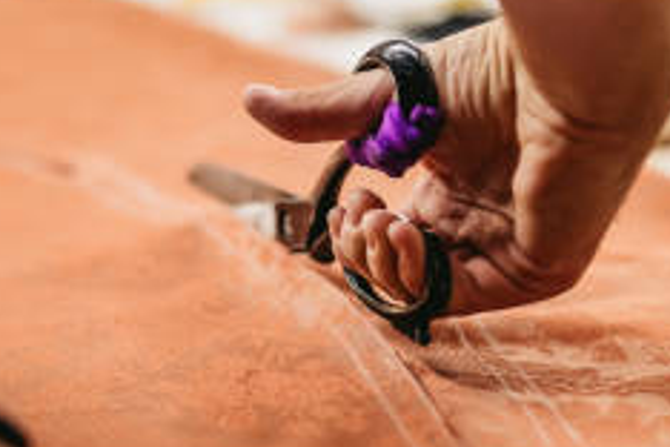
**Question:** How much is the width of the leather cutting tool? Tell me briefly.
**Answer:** Approximately 98 mm.

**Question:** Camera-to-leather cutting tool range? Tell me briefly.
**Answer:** Estimated at 606 mm.

